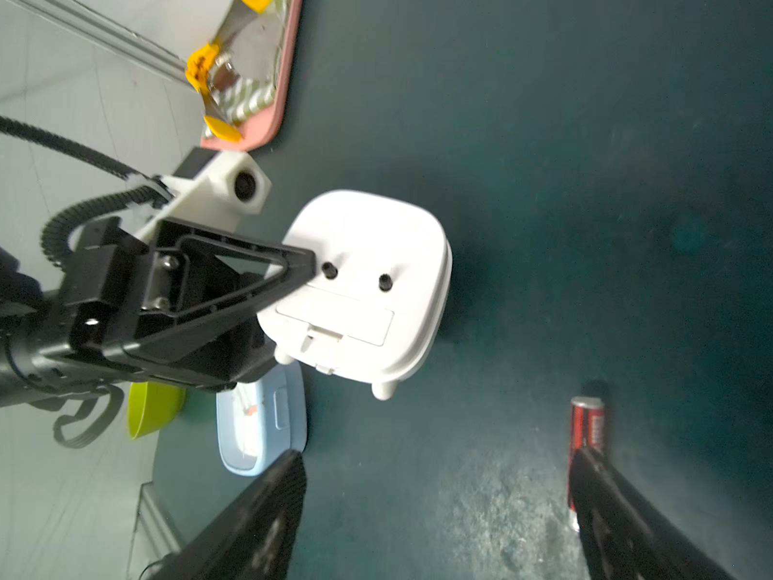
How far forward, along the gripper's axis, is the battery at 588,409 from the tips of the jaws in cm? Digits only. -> 4.3
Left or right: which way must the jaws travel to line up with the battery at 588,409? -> right
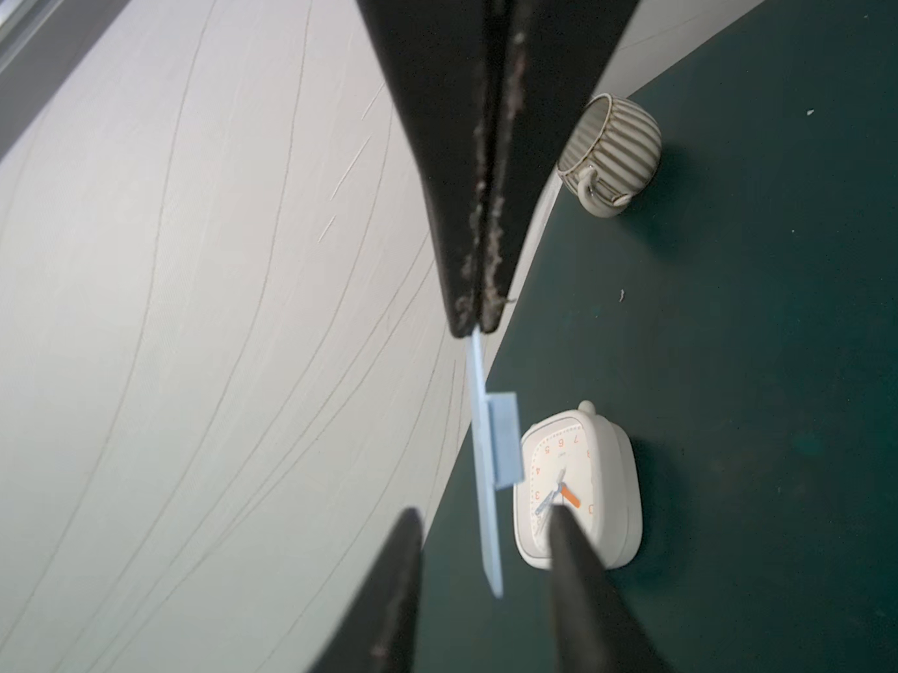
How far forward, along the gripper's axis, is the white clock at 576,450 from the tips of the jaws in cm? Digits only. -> 14.9
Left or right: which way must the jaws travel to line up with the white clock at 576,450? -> right
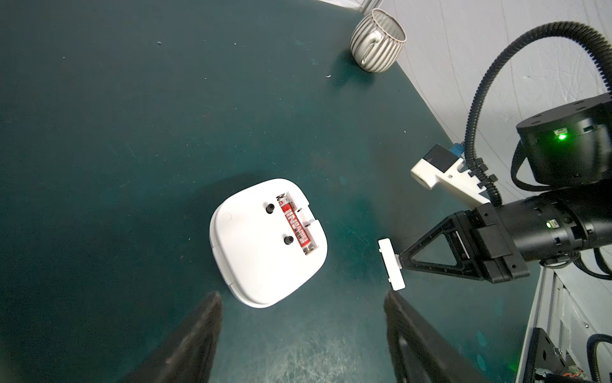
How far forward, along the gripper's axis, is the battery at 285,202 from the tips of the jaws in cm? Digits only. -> 10.4
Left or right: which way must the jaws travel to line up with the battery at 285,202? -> left
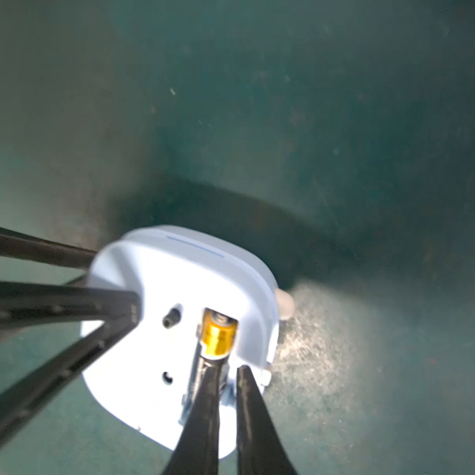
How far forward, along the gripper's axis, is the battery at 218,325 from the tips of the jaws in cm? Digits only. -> 1.5
